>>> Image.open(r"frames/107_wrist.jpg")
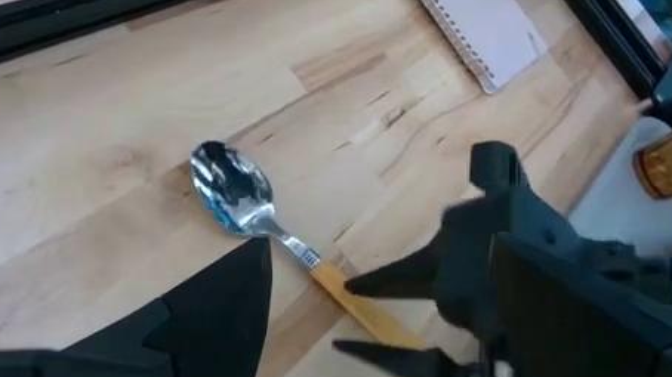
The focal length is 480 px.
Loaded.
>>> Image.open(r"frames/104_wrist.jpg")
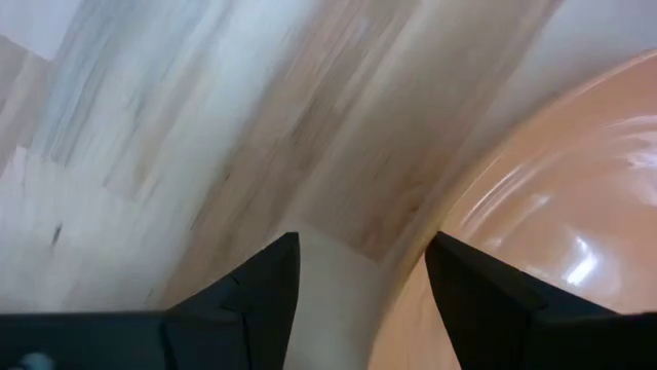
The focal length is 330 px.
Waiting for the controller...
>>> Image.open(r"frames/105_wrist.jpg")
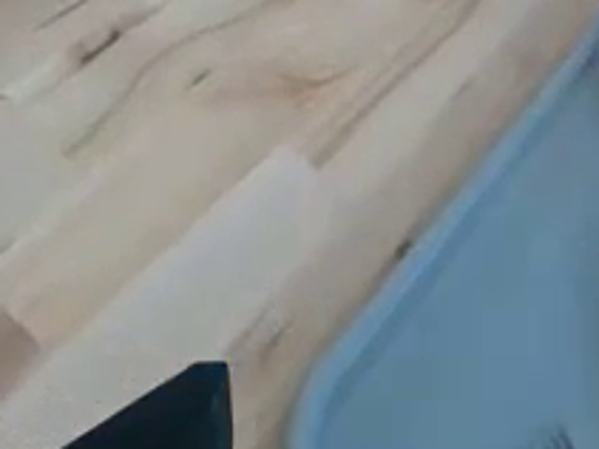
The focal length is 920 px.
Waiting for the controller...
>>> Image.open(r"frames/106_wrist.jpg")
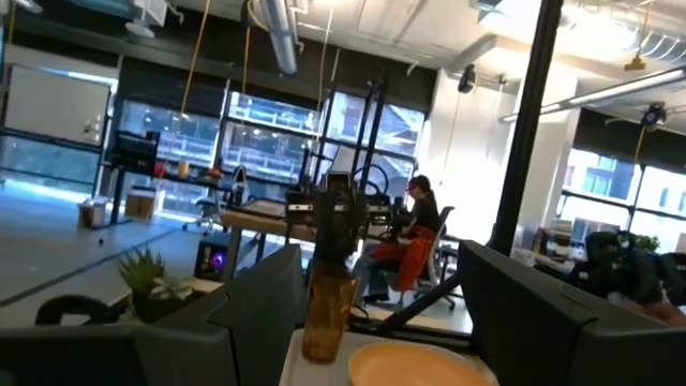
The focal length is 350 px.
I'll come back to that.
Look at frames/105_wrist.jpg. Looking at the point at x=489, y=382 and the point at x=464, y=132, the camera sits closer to the point at x=489, y=382.
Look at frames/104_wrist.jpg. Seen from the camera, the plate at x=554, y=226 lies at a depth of 13.9 centimeters.
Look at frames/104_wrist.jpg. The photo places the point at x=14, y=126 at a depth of 11.3 centimeters.
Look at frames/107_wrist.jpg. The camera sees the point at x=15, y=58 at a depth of 26.0 centimeters.
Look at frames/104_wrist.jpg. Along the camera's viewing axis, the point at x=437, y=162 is 13.8 centimeters out.
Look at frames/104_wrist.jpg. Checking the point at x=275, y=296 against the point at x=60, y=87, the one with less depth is the point at x=275, y=296.
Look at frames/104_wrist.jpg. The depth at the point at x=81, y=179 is 12.1 centimeters.
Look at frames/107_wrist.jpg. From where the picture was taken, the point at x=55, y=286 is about 23.5 centimeters away.
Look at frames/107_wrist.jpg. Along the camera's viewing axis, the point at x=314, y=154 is 33.4 centimeters out.
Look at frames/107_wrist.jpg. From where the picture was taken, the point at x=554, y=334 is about 8.1 centimeters away.
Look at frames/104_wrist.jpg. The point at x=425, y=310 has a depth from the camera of 14.4 centimeters.
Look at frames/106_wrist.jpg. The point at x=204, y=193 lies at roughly 496.8 centimeters from the camera.
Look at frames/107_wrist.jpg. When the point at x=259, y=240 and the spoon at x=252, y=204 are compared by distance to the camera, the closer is the point at x=259, y=240.
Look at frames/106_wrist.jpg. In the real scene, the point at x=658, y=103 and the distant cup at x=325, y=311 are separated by 623.7 centimeters, point to point.
